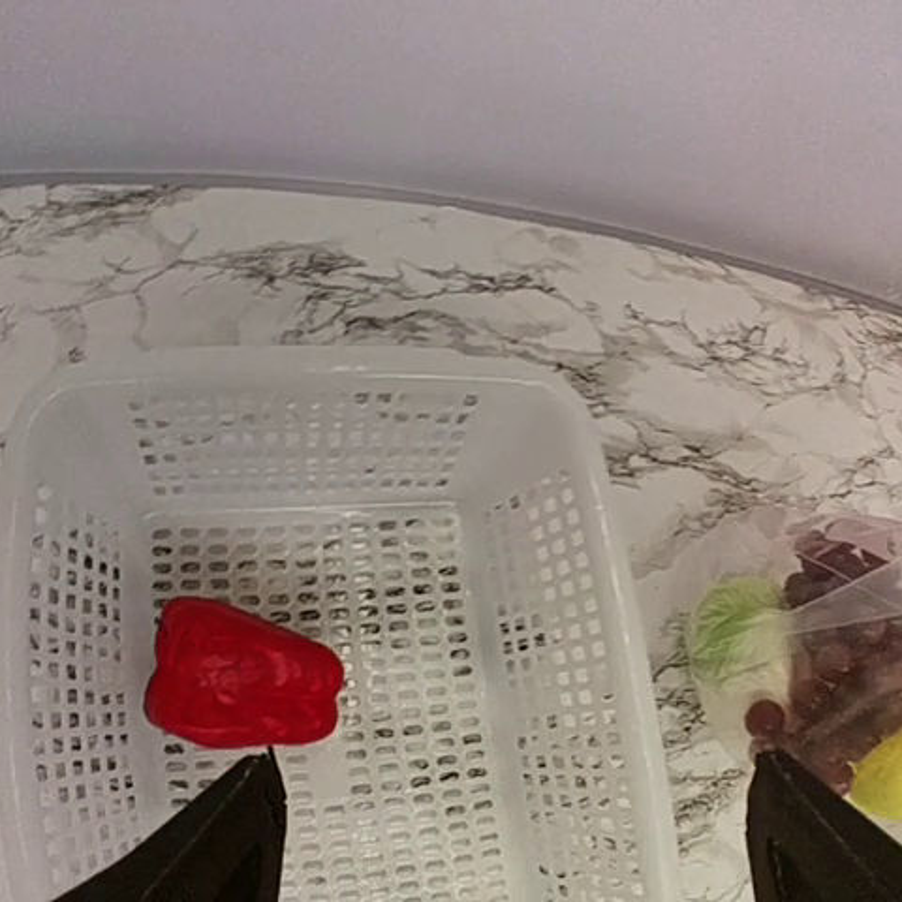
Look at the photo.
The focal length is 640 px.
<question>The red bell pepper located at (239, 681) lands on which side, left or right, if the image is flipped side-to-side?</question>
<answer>right</answer>
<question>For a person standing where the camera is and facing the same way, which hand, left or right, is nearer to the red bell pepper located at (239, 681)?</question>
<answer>left</answer>
